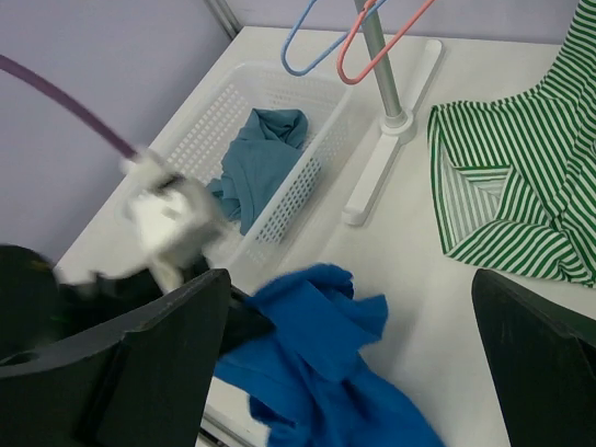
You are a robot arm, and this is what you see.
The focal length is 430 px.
From the end effector fingertips to the blue cloth at pixel (x=340, y=421) it is 30 centimetres.
